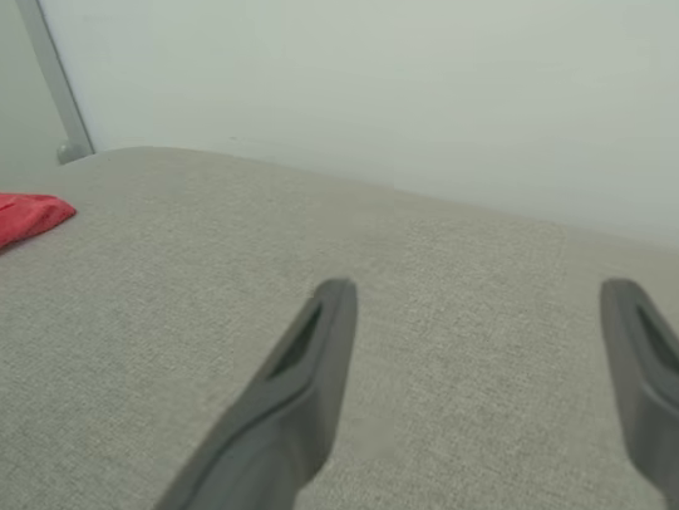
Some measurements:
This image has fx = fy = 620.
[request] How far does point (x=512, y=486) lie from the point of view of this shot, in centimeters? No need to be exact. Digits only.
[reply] 25
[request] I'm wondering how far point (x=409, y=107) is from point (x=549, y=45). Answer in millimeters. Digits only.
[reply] 176
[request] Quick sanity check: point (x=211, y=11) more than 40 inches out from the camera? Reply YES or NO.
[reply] NO
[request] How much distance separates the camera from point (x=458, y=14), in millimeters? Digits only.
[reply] 580
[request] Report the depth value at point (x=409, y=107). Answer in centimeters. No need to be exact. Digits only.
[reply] 67
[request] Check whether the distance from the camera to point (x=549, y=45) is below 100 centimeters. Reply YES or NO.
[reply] YES
